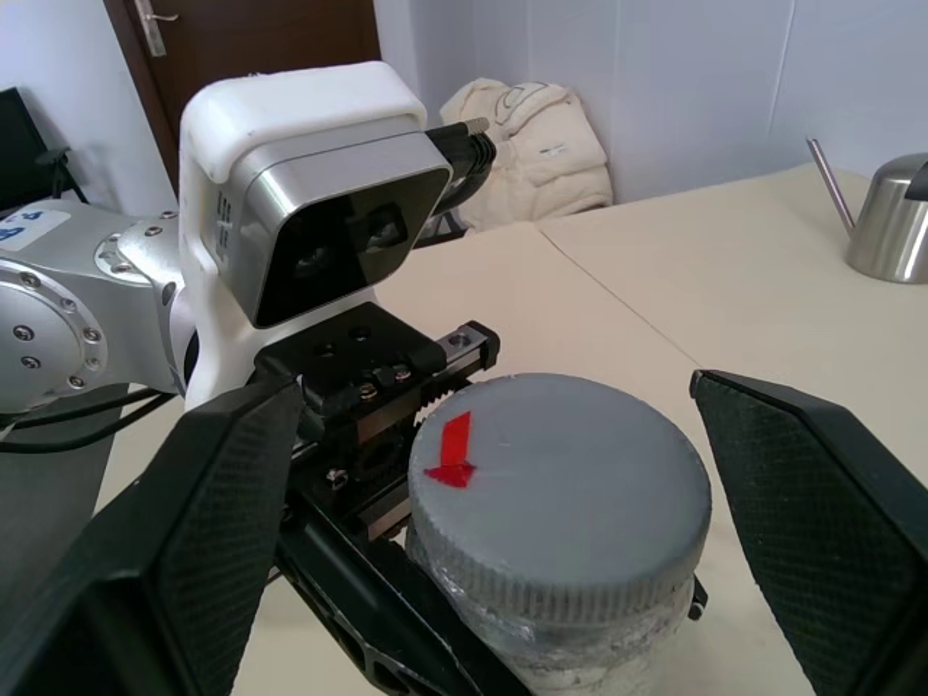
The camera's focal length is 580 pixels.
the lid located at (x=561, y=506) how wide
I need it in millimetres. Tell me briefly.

Edge to edge, the lid located at (x=561, y=506) spans 46 millimetres.

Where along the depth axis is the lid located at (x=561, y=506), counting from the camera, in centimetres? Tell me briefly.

The estimated depth of the lid located at (x=561, y=506) from the camera is 8.1 centimetres.

